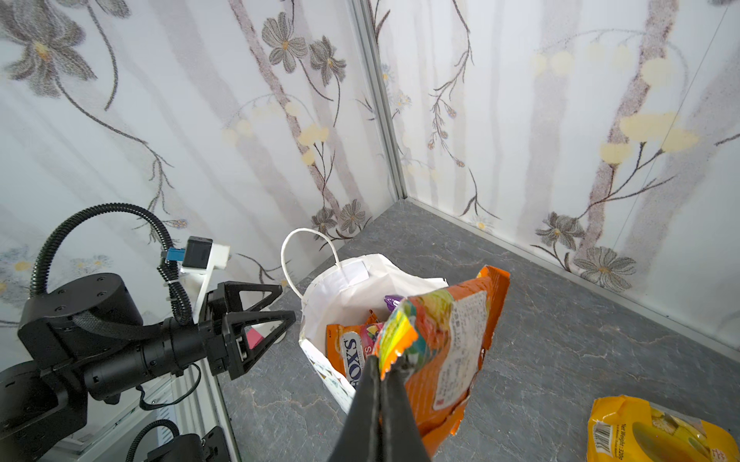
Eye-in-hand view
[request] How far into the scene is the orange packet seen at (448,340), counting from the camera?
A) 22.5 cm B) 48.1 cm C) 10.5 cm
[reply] C)
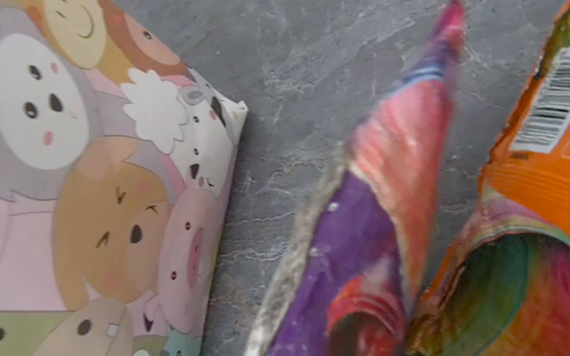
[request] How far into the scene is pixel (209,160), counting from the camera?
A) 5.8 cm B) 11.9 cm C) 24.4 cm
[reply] C)
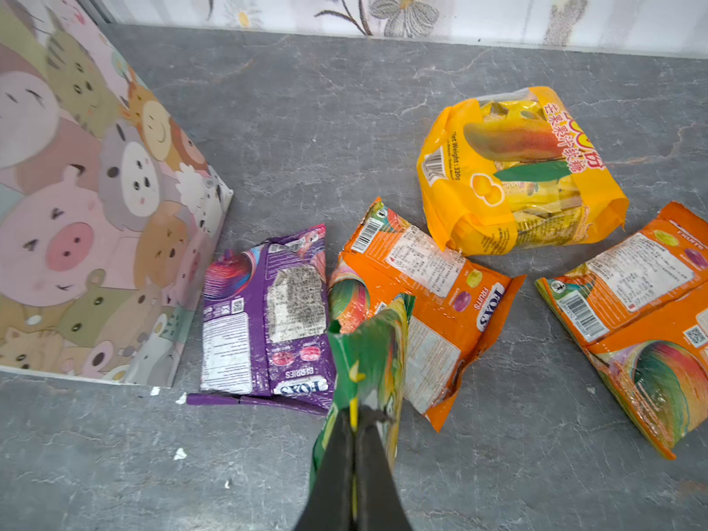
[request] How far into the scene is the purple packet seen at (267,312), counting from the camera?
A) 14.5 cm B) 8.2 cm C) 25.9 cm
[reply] C)
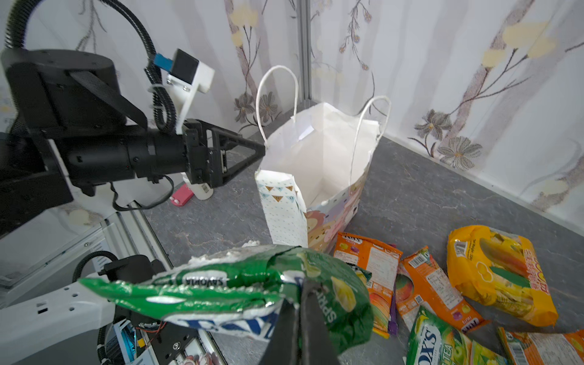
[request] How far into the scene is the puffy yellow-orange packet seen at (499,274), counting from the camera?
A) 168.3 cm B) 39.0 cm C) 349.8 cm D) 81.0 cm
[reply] B)
